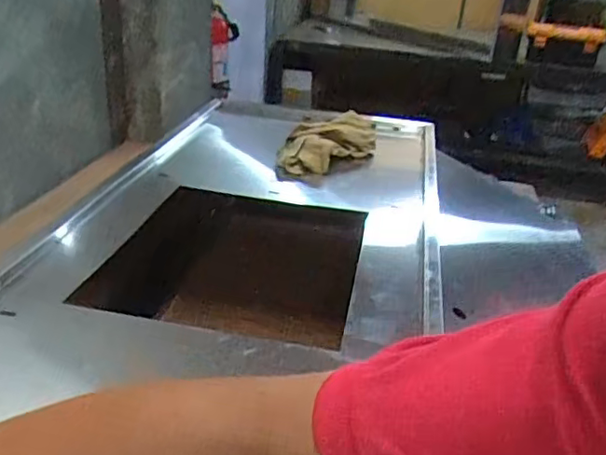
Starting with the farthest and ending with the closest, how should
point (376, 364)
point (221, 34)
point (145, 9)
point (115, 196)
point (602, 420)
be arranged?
point (221, 34), point (145, 9), point (115, 196), point (376, 364), point (602, 420)

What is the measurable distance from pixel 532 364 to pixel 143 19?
1.49 metres

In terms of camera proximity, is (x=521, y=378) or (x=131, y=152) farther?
(x=131, y=152)

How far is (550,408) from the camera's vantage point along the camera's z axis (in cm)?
23.4

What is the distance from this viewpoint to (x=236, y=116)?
1191 millimetres

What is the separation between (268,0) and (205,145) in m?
1.87

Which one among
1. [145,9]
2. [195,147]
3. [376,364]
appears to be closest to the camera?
[376,364]

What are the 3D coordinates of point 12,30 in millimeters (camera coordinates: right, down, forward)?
(-639, -434, 1283)

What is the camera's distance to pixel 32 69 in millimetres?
1396

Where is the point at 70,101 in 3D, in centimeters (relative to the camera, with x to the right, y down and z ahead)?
(-61.1, -33.2, 153.1)

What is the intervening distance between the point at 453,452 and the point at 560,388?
50 mm

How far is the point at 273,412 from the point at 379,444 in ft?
0.19

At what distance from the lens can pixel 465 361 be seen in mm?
255

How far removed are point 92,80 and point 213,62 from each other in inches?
24.41

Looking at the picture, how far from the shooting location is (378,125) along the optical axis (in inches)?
44.52

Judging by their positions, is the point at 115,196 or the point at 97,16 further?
the point at 97,16

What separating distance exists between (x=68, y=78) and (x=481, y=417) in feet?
4.91

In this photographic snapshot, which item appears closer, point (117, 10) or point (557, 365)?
point (557, 365)

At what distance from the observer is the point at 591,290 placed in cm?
25.2

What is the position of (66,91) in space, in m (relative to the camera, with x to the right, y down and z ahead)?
(-0.615, -0.353, 1.517)

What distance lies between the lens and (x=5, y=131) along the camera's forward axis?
138.0 centimetres

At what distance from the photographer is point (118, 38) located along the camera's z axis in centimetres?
157.6

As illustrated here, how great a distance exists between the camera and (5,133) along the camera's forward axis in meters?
1.38
